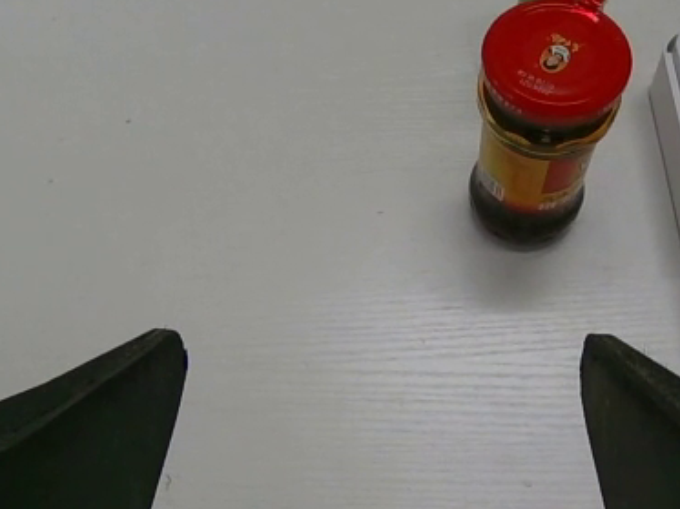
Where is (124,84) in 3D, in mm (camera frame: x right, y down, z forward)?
(-144, -114, 498)

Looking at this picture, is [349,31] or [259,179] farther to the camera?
[349,31]

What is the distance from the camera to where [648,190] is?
0.419 m

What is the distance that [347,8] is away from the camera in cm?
50.5

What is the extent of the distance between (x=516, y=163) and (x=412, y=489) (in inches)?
6.81

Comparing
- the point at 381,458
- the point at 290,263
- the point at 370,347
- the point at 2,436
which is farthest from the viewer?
the point at 290,263

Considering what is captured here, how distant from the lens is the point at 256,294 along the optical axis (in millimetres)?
421

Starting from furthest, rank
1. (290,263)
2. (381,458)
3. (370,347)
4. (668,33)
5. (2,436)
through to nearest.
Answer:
1. (668,33)
2. (290,263)
3. (370,347)
4. (381,458)
5. (2,436)

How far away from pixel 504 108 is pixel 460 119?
5.84 inches

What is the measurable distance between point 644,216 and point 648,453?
341 millimetres

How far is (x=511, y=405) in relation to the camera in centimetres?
37.5

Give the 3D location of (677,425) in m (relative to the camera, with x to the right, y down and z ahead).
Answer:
(0.045, 0.023, 0.091)

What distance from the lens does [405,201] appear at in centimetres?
43.5

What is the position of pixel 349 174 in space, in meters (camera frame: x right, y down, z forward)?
(0.006, -0.050, 0.448)

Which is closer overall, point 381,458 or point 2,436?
point 2,436

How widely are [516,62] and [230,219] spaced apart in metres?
0.208

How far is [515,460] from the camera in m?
0.363

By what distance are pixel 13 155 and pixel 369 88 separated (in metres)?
0.235

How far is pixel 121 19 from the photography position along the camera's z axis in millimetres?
524

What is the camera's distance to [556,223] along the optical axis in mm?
389

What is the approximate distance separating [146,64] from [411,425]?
305 mm

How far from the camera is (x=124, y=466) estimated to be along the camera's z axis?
0.413 feet
